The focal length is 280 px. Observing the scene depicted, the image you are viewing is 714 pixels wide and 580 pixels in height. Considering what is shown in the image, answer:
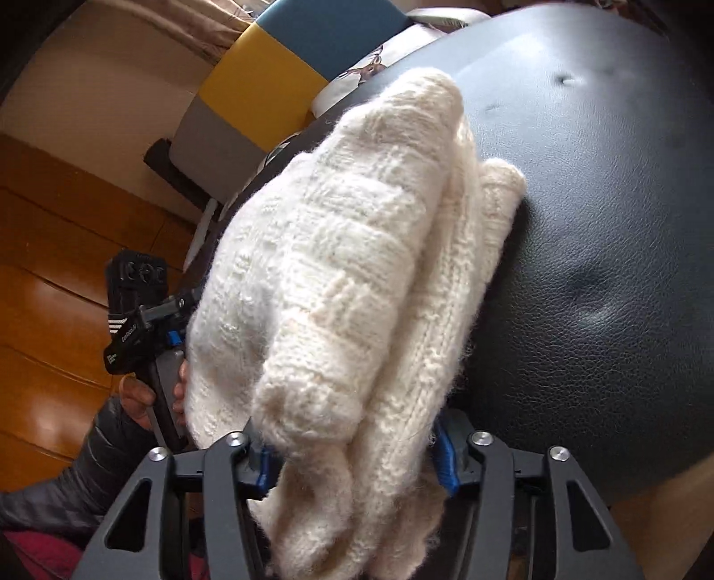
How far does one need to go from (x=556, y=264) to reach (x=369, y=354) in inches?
4.14

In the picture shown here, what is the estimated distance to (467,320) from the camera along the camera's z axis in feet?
0.290

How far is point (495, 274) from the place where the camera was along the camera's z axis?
0.129 metres

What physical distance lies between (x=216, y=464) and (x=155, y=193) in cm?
184.4

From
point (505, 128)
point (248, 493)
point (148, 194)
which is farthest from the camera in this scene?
point (148, 194)

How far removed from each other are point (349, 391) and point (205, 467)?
0.050 meters

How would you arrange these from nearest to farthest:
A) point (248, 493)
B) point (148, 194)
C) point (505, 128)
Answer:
point (248, 493), point (505, 128), point (148, 194)

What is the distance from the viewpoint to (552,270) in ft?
0.356

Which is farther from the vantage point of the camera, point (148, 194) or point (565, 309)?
point (148, 194)

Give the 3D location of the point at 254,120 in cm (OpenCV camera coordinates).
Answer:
(-38.0, -72.0, 80.2)

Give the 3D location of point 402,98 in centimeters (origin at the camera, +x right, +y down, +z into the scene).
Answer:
(2.0, -9.0, 9.0)

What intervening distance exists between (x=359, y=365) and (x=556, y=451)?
0.234 ft

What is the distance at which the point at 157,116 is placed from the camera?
831 millimetres

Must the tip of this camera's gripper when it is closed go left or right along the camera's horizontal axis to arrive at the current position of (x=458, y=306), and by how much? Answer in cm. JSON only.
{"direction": "right", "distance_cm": 3.3}

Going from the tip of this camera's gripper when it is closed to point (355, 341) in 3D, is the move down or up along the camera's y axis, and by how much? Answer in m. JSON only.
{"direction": "up", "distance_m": 0.028}

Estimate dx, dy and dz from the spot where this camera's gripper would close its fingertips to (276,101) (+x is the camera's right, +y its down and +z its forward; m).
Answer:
(-0.282, -0.785, 0.612)

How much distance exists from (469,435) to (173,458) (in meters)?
0.099

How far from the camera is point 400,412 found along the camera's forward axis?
8.0 cm

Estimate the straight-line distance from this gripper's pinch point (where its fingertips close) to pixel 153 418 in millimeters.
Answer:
204

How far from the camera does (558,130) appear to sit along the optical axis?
116 millimetres

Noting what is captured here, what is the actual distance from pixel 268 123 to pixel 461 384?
3.527 ft

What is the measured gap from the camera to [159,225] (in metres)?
1.316

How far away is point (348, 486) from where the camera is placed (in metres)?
0.075

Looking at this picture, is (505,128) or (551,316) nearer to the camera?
(551,316)

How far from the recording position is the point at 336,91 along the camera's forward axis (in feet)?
2.003

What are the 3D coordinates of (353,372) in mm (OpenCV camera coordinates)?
(0, 17, 75)

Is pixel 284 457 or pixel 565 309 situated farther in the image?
pixel 565 309
